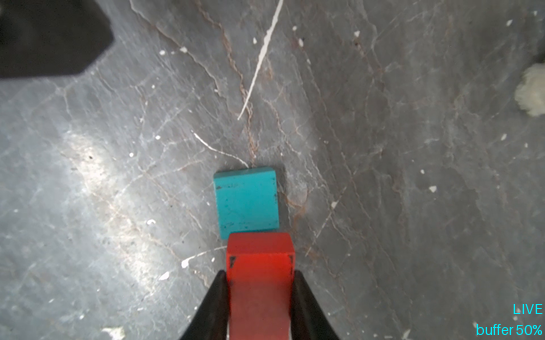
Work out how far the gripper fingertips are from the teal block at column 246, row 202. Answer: 0.037 metres
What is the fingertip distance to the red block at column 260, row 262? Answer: 0.020 metres
